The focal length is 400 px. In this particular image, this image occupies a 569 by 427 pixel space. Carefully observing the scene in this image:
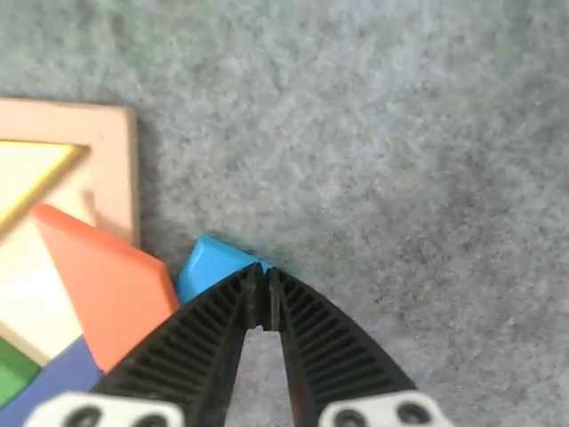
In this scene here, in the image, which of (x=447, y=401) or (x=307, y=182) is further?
(x=447, y=401)

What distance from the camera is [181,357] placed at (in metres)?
0.09

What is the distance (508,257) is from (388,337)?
0.05 meters

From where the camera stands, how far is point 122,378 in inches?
3.23

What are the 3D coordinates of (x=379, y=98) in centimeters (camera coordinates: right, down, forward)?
(2.5, -3.3, 11.6)

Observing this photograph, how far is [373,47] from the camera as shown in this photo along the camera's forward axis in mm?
112

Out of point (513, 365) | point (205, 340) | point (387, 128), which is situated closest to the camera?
point (205, 340)

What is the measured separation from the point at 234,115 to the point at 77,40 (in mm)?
46

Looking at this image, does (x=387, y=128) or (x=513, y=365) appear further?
(x=513, y=365)

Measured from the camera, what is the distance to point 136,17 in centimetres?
10.8

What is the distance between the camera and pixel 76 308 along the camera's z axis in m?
0.12

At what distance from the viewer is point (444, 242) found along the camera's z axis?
13.0 centimetres

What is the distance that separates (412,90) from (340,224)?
1.76 inches

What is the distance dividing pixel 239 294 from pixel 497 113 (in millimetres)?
92

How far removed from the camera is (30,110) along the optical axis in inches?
4.37

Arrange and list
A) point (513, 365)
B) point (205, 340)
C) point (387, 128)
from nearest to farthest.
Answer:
point (205, 340)
point (387, 128)
point (513, 365)

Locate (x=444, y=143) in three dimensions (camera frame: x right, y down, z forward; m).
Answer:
(0.046, -0.021, 0.121)

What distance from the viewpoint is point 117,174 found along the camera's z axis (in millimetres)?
115

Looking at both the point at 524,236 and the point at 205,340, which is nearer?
the point at 205,340

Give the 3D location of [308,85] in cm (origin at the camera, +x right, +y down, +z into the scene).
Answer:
(0.5, -3.6, 11.4)

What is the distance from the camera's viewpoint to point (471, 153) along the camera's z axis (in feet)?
0.40

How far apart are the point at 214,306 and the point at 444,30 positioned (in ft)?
0.32

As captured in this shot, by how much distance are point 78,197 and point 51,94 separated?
0.03 metres
